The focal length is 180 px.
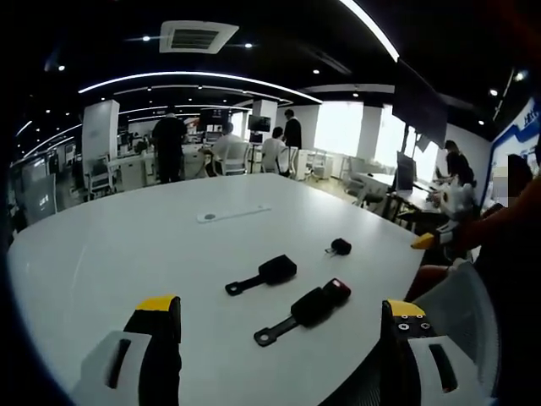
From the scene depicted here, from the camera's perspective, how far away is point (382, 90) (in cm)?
282.3

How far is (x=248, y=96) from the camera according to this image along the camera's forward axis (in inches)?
217.26

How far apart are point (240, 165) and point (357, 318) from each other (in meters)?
3.108

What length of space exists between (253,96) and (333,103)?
2876 mm

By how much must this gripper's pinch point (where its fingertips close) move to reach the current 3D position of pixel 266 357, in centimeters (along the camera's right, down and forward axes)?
(-2.3, 15.4, 9.2)

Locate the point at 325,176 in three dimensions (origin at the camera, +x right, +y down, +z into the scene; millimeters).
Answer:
(1278, -1106, 4814)

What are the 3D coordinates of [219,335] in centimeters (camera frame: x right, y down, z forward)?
(-9.7, 19.3, 23.1)

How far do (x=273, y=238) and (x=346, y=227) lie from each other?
11.29 inches

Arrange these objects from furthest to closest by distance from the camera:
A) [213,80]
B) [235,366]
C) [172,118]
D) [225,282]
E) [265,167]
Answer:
[213,80], [265,167], [172,118], [225,282], [235,366]

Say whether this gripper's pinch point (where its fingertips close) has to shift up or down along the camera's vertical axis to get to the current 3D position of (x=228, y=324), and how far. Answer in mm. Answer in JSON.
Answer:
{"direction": "down", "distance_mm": 125}

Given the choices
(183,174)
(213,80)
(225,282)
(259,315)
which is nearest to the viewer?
(259,315)

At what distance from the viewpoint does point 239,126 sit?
539.9 centimetres

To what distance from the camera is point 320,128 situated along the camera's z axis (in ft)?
16.992

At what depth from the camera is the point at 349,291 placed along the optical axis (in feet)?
1.043

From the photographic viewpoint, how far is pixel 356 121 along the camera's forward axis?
4166 millimetres

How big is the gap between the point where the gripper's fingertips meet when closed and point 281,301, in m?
0.228

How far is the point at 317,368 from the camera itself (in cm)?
19.2

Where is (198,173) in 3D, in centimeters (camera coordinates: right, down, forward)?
(-157.0, -81.5, 314.8)

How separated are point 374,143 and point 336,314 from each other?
4.794 meters

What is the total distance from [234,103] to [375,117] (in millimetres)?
5061

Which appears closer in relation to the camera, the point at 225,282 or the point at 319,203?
the point at 225,282

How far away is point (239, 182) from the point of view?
1.044 metres

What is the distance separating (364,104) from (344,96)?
754 mm

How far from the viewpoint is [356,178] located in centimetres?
226.5

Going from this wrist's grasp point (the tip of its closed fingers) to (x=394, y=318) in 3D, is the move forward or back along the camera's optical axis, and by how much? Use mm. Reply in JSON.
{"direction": "back", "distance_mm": 45}

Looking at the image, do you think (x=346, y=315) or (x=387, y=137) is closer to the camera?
(x=346, y=315)
